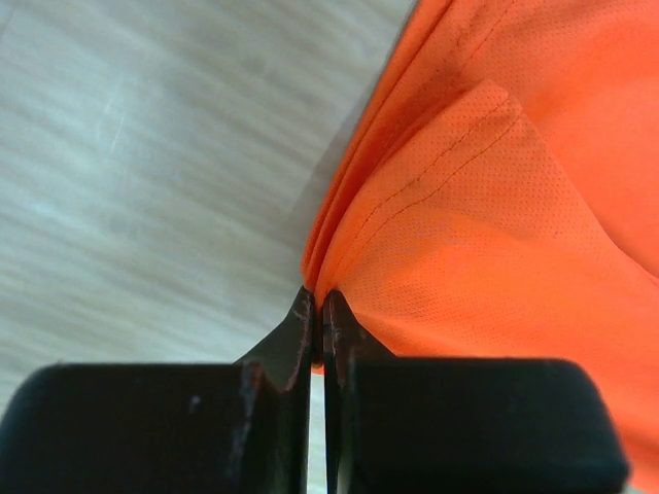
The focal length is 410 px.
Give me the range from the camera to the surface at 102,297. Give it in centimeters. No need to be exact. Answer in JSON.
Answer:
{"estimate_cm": 14}
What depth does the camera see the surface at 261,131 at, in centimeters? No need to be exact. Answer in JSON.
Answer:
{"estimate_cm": 13}
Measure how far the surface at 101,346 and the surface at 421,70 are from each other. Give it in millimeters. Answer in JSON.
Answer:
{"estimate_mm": 151}
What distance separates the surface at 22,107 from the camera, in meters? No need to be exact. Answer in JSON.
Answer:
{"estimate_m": 0.12}
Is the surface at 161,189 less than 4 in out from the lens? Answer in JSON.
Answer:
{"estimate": false}
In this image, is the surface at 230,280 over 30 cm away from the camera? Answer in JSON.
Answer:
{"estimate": false}
